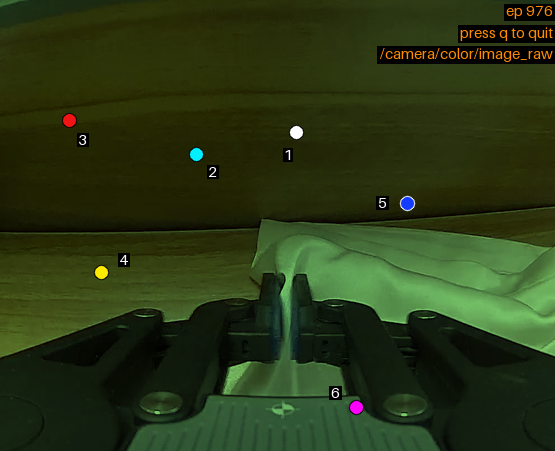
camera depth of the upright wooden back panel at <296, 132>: 6.7 in.
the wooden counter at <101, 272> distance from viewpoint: 8.1 in.
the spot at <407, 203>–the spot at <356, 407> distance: 6.4 in.
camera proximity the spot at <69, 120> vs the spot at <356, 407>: The spot at <356, 407>.
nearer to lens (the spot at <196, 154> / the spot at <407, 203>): The spot at <196, 154>.
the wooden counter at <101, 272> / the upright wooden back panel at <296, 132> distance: 4.9 in.
